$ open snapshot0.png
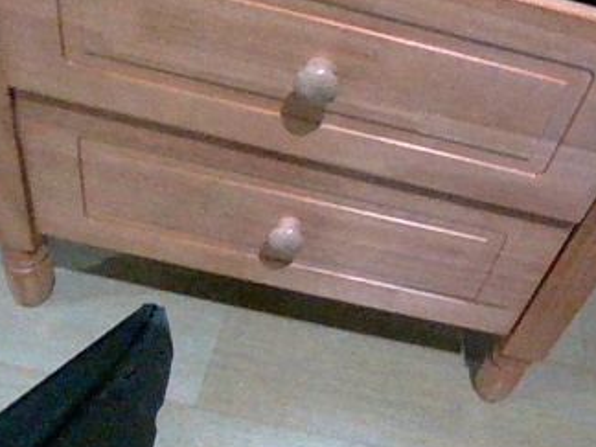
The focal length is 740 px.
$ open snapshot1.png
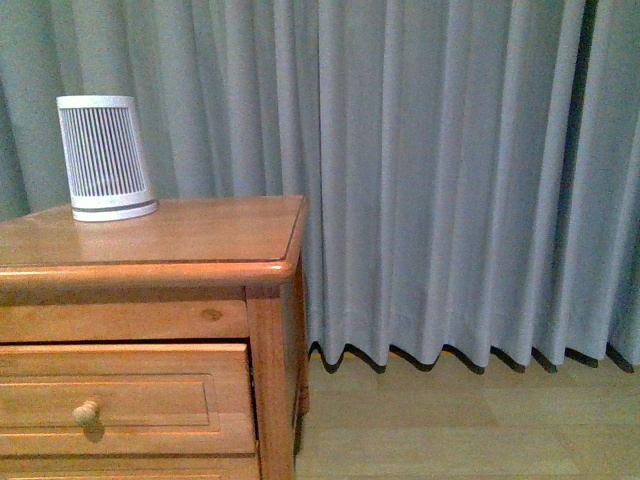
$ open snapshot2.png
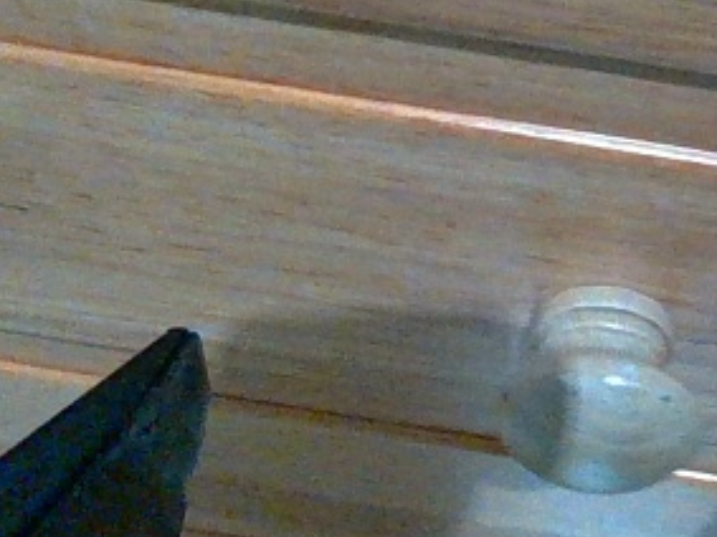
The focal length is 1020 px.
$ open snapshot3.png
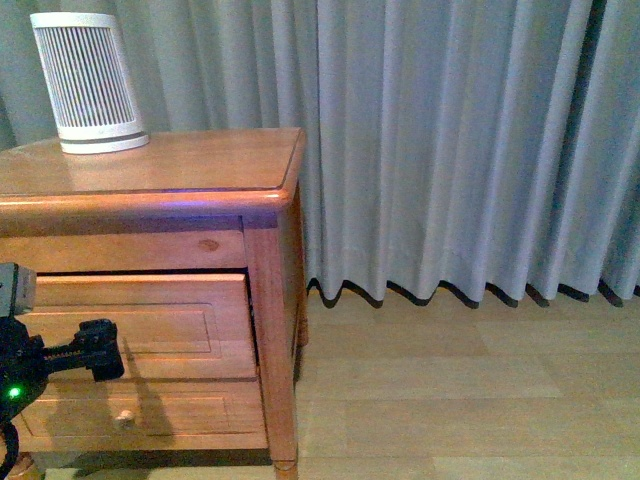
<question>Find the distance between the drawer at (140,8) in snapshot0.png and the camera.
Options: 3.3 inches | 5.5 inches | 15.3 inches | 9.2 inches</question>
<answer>15.3 inches</answer>
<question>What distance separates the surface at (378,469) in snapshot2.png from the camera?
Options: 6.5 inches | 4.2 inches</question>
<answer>6.5 inches</answer>
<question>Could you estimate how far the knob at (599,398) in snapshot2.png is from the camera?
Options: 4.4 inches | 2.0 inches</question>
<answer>4.4 inches</answer>
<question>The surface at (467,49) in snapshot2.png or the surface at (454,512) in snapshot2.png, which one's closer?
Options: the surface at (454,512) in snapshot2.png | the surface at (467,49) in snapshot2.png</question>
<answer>the surface at (467,49) in snapshot2.png</answer>
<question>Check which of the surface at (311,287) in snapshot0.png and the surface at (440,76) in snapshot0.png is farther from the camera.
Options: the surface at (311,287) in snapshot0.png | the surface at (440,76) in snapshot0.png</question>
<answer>the surface at (311,287) in snapshot0.png</answer>
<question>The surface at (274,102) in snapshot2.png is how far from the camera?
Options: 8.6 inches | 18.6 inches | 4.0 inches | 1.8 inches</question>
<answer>4.0 inches</answer>
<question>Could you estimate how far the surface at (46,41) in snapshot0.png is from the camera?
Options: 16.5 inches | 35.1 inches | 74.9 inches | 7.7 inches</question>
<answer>16.5 inches</answer>
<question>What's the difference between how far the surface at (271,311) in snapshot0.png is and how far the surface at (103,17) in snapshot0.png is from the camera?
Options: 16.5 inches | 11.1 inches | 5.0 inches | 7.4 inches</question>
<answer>11.1 inches</answer>
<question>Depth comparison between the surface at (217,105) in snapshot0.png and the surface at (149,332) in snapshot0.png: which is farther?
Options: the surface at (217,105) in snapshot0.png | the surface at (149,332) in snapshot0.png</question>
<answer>the surface at (217,105) in snapshot0.png</answer>
